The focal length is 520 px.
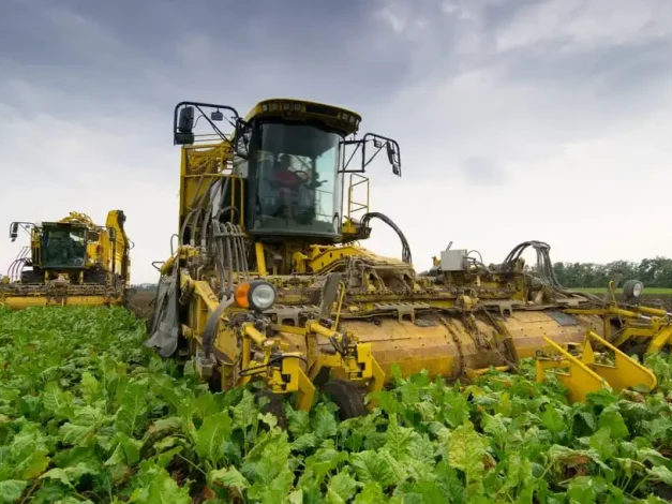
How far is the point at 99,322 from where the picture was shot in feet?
38.6

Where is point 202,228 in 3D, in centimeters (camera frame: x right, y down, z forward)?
(-211, -36, 813)

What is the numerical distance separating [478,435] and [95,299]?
16.5 m

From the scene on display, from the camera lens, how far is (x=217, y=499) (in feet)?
9.09

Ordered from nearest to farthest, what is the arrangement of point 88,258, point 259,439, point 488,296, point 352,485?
point 352,485, point 259,439, point 488,296, point 88,258

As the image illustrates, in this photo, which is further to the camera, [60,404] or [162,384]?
[162,384]

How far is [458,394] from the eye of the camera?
4383 mm

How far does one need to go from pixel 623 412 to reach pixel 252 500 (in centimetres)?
275

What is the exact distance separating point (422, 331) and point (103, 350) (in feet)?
17.4

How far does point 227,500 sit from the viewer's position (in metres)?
2.93

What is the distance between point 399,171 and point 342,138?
1039mm

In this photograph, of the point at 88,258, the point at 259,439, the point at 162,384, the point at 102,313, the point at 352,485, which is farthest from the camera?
the point at 88,258

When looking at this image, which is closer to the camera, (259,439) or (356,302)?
(259,439)

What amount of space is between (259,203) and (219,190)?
37.9 inches

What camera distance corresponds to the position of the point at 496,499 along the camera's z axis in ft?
8.87

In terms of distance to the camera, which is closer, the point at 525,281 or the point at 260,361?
the point at 260,361

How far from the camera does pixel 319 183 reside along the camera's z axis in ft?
25.4

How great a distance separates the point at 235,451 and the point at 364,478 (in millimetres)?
905

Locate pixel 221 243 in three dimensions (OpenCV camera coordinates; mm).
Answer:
(-1358, -96, 6113)

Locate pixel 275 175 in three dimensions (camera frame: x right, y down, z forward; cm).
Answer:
(-87, -111, 744)

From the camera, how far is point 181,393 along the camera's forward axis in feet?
15.7

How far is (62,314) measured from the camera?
13087 millimetres

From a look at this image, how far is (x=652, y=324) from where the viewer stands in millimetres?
6428
